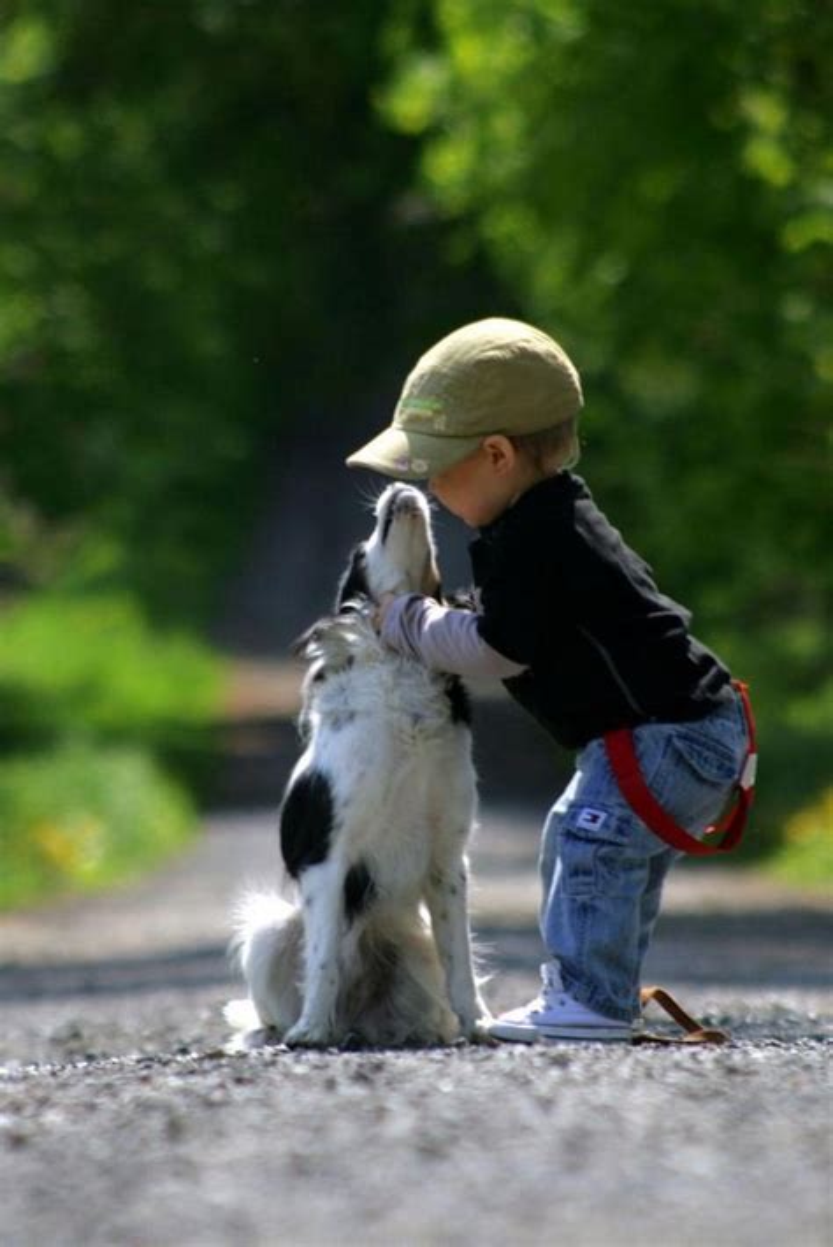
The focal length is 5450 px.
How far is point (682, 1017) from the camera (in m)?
13.844
